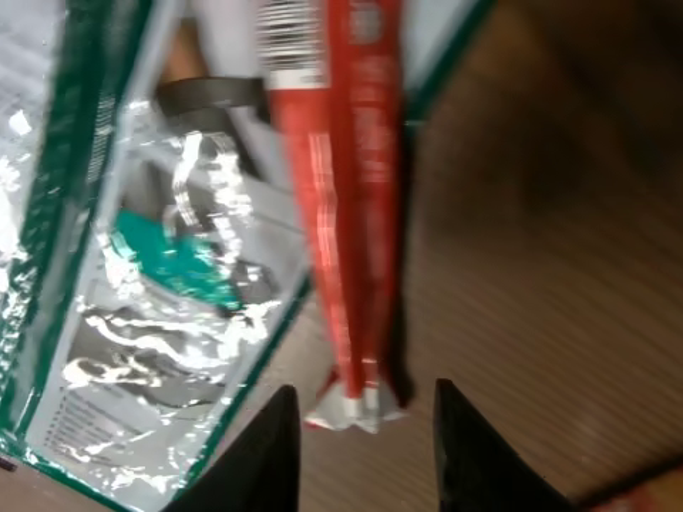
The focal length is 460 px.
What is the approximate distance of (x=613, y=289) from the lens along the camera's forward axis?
0.407 feet

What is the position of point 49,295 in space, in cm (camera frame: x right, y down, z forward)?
(-9.3, 1.2, 14.9)

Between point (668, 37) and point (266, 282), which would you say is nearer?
point (668, 37)

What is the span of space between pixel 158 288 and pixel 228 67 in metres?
0.069

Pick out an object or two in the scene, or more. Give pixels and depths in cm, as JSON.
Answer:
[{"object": "barcode", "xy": [292, 30], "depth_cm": 10.1}]

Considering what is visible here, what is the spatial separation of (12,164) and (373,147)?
102 mm

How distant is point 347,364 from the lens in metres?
0.133

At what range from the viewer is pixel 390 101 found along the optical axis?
104 millimetres

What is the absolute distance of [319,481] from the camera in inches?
7.12

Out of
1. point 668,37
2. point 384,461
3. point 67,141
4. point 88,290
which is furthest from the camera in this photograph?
point 384,461

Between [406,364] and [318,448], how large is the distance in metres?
0.053

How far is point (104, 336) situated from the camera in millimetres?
153

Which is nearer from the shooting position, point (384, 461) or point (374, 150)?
point (374, 150)

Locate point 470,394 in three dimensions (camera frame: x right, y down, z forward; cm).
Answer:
(4.2, 4.5, 14.9)

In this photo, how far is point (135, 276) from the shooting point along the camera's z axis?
0.460 ft

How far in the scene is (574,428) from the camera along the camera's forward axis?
0.146 m

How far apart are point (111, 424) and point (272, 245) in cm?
10.1

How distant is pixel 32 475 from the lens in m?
0.215
